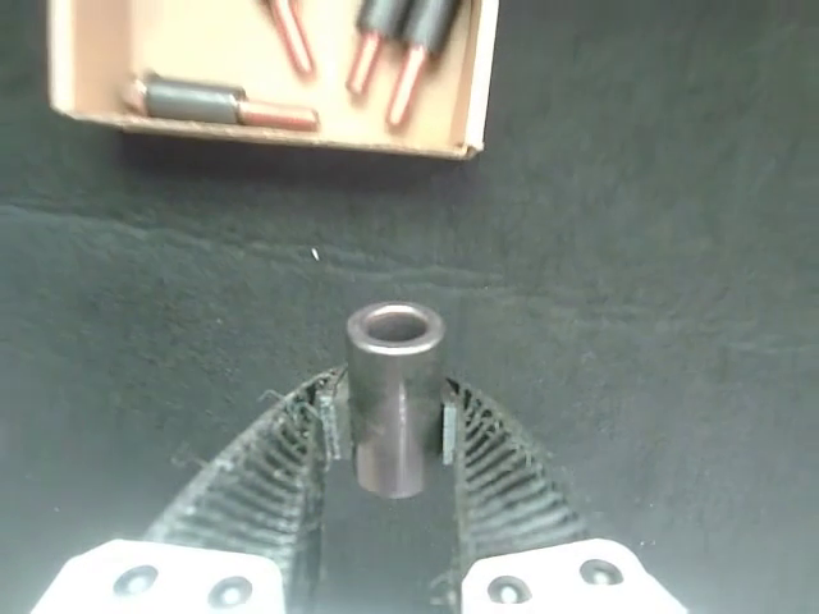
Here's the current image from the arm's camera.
Question: How far should the jaws open to grab the sleeve @ 398,403, in cm?
Answer: 1.9 cm

Question: How long is the sleeve @ 398,403, as best you can tell, in cm?
Answer: 4.2 cm

Question: Please report the distance between the lens and the sleeve @ 398,403. In cm, please.
Answer: 11.4 cm

